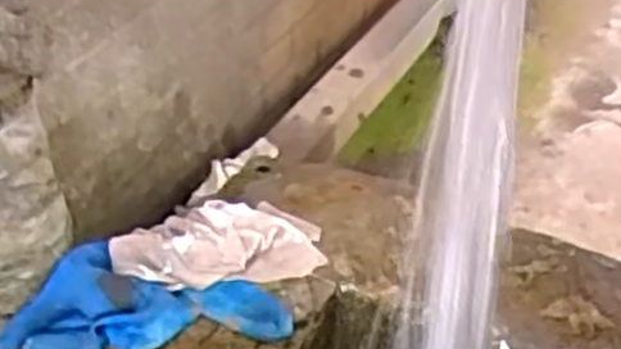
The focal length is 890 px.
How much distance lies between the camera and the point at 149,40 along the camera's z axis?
741mm

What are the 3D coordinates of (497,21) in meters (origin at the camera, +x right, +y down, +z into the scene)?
(0.055, -0.045, 0.262)

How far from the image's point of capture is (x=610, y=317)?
0.58m

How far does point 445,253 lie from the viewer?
0.27 metres

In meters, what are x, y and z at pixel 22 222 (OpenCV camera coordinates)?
(-0.164, 0.027, 0.516)

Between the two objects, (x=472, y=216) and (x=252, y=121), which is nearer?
(x=472, y=216)

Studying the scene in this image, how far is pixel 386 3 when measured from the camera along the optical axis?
1.07m

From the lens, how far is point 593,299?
594mm

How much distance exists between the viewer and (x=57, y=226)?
53.7 cm

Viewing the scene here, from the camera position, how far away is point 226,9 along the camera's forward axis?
0.82 metres

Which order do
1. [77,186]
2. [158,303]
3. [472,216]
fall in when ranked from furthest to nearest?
[77,186] > [158,303] > [472,216]

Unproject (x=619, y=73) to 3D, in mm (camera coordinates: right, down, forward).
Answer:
(444, -145, 1273)

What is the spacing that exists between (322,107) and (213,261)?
0.37m

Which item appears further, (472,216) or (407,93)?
(407,93)

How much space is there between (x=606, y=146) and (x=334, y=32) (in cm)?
43.7

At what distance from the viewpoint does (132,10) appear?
710 millimetres

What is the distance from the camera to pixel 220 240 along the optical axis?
23.07 inches

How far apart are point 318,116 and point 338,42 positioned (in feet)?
0.47

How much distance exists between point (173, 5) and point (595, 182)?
649 millimetres

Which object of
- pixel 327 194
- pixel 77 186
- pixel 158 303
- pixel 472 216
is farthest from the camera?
pixel 77 186

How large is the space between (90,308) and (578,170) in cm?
80.3

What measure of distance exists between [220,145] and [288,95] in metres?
0.12

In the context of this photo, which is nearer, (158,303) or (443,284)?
(443,284)
